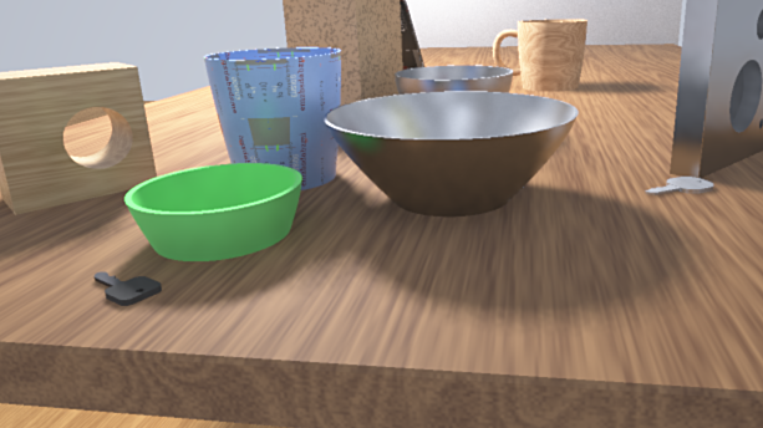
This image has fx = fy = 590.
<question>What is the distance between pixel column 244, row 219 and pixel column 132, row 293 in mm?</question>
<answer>60 mm</answer>
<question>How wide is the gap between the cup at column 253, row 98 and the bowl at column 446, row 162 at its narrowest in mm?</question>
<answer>10 mm</answer>
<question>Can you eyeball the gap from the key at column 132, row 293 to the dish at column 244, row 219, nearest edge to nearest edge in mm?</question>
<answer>22 mm</answer>
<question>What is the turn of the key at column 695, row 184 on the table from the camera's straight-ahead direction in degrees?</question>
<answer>74 degrees</answer>
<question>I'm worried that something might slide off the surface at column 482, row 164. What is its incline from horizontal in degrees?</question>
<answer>58 degrees</answer>
